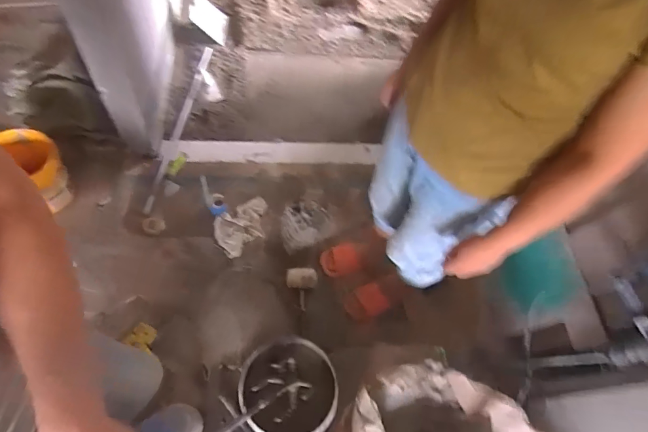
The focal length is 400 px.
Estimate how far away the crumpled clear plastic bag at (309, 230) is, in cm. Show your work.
Edge pixels: (303, 199), (303, 251)
Physical size ~ 19.7 cm
Apparent size = 251 - 199 = 52 px
Distance from the camera = focal length * physical size / apparent size = 400 * 19.7 / 52 = 151.5 cm
